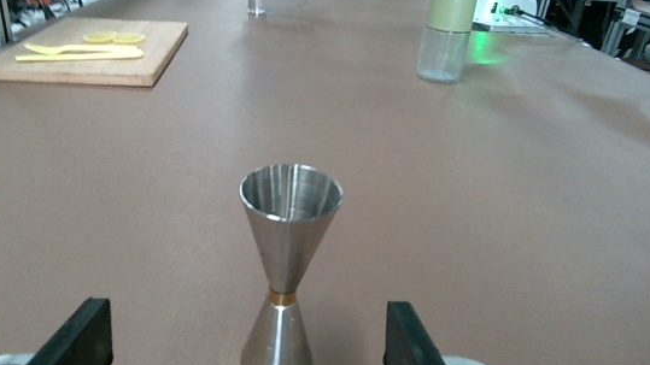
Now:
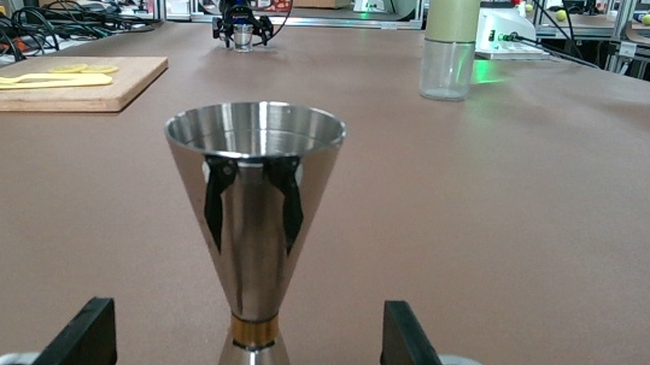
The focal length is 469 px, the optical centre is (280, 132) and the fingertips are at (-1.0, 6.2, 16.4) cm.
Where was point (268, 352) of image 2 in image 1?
[293, 311]
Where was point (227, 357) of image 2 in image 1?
[265, 310]
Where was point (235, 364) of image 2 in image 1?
[270, 315]
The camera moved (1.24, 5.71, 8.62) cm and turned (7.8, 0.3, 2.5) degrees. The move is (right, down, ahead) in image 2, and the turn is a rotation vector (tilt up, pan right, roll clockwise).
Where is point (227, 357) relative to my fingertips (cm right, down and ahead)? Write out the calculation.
Match in image 1: (265, 310)
Lens distortion: small
Corrected for the turn = (265, 310) rotated by (-7.8, -0.3, -2.5) degrees = (271, 388)
Parallax in x = 271 − 227 = 44 px
Pixels from centre = 271 − 280 = -9 px
Depth = (focal length × move right − pixels from centre × move ahead) ÷ parallax = (469 × 1.24 − (-9) × 8.62) ÷ 44 = (581.56 − (-77.58)) ÷ 44 = 659.14 ÷ 44 = 15.0 cm
Right of the camera = (x − centre x) × depth ÷ focal length = (227 − 280) × 15.0 ÷ 469 = -1.7 cm
Down from the camera = (y − centre y) × depth ÷ focal length = (357 − 132) × 15.0 ÷ 469 = 7.2 cm
Offset = (right, down, depth) − fingertips = (-1.7, 7.2, 15.0) − (-1.0, 6.2, 16.4) = (-0.7, 1.0, -1.4) cm
Between the fingers? yes
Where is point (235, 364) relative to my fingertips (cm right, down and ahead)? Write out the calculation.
Match in image 1: (270, 315)
Lens distortion: small
Corrected for the turn = (270, 315) rotated by (-7.8, -0.3, -2.5) degrees = (277, 394)
Parallax in x = 277 − 235 = 42 px
Pixels from centre = 277 − 280 = -3 px
Depth = (focal length × move right − pixels from centre × move ahead) ÷ parallax = (469 × 1.24 − (-3) × 8.62) ÷ 42 = (581.56 − (-25.86)) ÷ 42 = 607.42 ÷ 42 = 14.5 cm
Right of the camera = (x − centre x) × depth ÷ focal length = (235 − 280) × 14.5 ÷ 469 = -1.4 cm
Down from the camera = (y − centre y) × depth ÷ focal length = (364 − 132) × 14.5 ÷ 469 = 7.2 cm
Offset = (right, down, depth) − fingertips = (-1.4, 7.2, 14.5) − (-1.0, 6.2, 16.4) = (-0.4, 1.0, -1.9) cm
Between the fingers? yes
